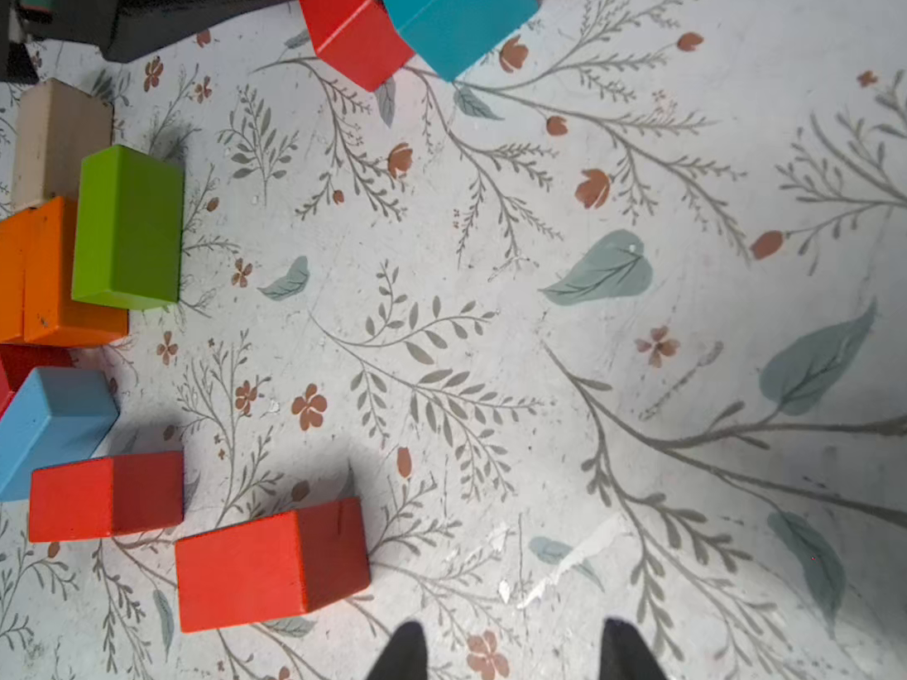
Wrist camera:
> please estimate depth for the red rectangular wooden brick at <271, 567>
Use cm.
17.3 centimeters
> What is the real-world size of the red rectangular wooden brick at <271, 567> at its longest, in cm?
6.4 centimeters
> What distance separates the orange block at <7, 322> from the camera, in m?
0.262 meters
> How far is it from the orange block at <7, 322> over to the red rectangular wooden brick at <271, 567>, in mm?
201 millimeters
